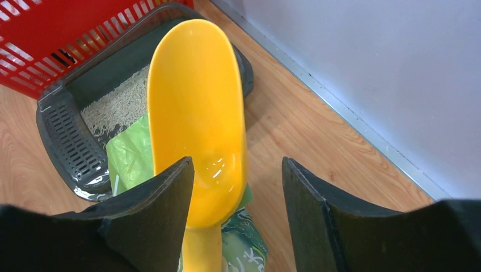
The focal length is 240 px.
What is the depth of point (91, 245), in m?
0.052
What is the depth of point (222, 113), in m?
0.146
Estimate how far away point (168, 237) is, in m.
0.096
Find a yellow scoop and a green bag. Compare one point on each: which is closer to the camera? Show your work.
Yellow scoop: at (194, 88), depth ≈ 14.7 cm
Green bag: at (129, 147), depth ≈ 21.4 cm
Compare the depths: 14.7 < 21.4
Answer: yellow scoop
